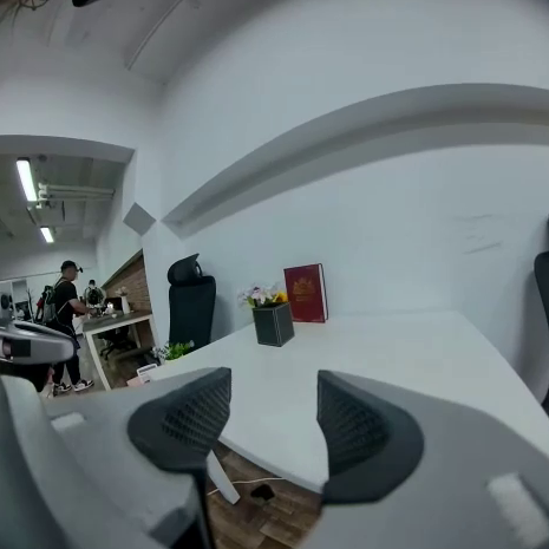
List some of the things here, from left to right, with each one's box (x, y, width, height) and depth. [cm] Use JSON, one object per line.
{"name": "black office chair", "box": [98, 296, 39, 64], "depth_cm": 239.1}
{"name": "green potted plant", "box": [152, 341, 43, 23], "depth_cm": 86.0}
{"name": "black office chair", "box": [168, 254, 48, 97], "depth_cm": 98.9}
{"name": "flower bouquet", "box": [237, 286, 57, 61], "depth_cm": 55.6}
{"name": "dark gray flower pot", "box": [253, 302, 41, 45], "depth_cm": 50.2}
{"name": "red book", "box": [285, 263, 43, 60], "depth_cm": 67.1}

